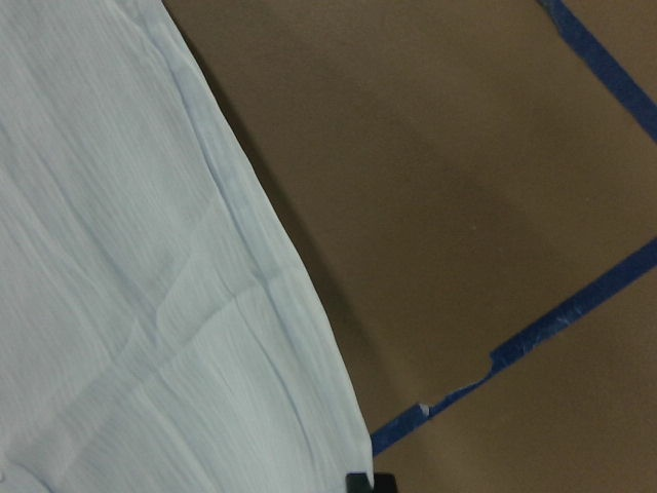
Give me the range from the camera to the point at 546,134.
The depth is 21.6 cm.
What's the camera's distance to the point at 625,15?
Its depth is about 20.6 cm.
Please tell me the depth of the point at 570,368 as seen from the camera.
21.7 cm or so.
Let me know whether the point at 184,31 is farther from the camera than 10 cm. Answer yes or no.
yes
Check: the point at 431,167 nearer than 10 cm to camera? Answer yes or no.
no
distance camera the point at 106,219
It's roughly 27.0 cm from the lens.
